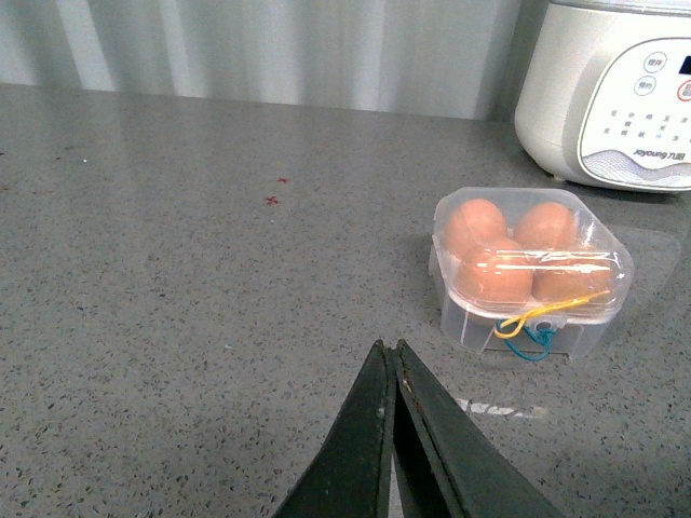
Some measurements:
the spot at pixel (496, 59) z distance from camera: 631 millimeters.
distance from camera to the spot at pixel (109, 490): 177 millimeters.
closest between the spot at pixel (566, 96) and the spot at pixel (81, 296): The spot at pixel (81, 296).
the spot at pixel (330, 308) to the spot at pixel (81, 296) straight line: 161 millimeters.
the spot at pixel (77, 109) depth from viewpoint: 612 millimeters.
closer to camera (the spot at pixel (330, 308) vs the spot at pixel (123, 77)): The spot at pixel (330, 308).
